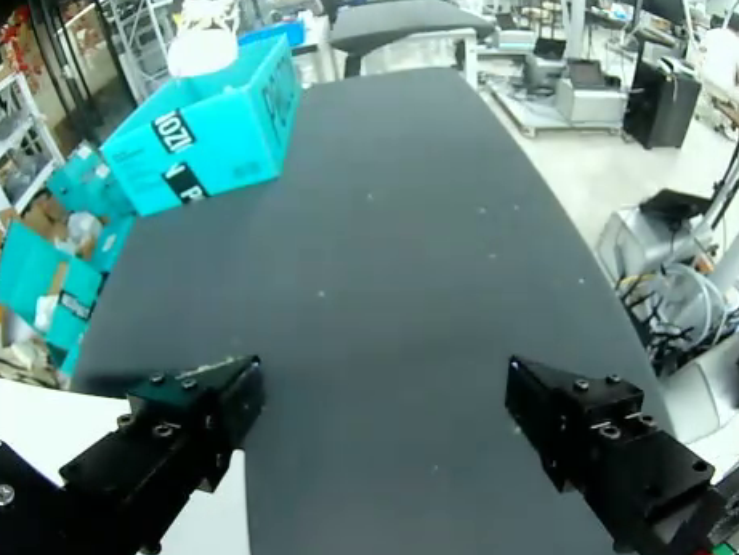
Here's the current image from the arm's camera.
how far the spot at pixel (382, 252) from the shoebox at (205, 133)
In mm, please.
308 mm

Looking at this photo, what's the depth of the shoebox at (205, 133)? In mm, please.
414 mm

Is the spot at pixel (635, 236) further back in the scene than the spot at pixel (382, 252)? Return a boolean.
True

What is the Euclidean distance between the spot at pixel (257, 182) and the spot at pixel (635, 236)? In mm, please.
1033 mm

The spot at pixel (545, 196) is how far from the camera? In mm, please.
386 mm

Find the depth of the spot at pixel (133, 302). In mm, please.
391 mm

The spot at pixel (295, 456): more than 500 mm from the lens or not? Return a boolean.
False

How much deeper does the spot at pixel (257, 182) sit in the image than the spot at pixel (480, 278)? In mm, please.
166 mm

